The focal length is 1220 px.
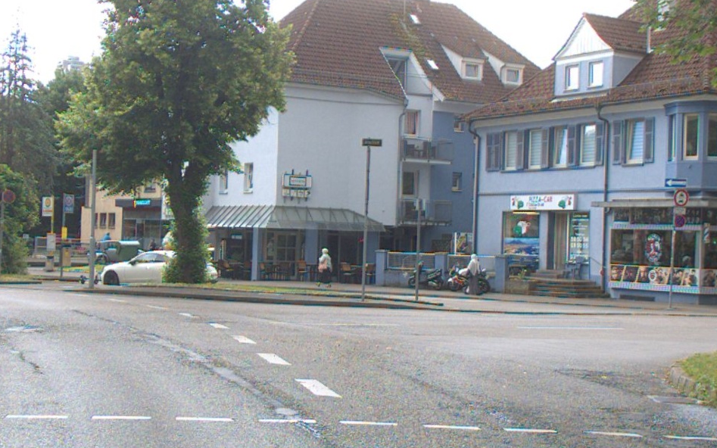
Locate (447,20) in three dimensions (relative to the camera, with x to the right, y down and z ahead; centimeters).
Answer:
(480, -1049, 6679)

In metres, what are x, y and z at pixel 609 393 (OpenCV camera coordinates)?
(2.80, 1.81, 13.90)

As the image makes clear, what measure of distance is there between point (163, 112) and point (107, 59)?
301cm

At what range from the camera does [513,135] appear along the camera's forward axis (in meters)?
53.9

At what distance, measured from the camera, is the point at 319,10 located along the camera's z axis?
204ft

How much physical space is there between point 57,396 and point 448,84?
51764 mm

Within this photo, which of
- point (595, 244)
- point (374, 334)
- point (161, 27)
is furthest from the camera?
point (595, 244)

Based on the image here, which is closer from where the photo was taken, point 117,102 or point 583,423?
point 583,423

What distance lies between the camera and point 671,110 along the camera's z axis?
4574cm

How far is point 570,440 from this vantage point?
10.00m

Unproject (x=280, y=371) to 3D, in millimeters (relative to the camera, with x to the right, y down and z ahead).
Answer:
(-910, 1631, 14151)

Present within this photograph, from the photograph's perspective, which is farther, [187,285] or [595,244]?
[595,244]

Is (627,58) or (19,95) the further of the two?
(19,95)

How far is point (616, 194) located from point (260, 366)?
3521cm

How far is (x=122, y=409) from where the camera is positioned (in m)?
10.5

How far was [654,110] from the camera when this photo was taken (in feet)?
153

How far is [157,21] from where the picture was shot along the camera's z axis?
33.1 metres

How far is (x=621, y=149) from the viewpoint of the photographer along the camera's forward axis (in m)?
48.0

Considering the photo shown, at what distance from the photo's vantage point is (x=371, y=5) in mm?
64398

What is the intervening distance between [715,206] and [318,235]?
19511 millimetres

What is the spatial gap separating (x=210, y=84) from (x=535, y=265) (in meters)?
20.2

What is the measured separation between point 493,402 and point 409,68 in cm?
5158

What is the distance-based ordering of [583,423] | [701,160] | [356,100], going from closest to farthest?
[583,423] → [701,160] → [356,100]
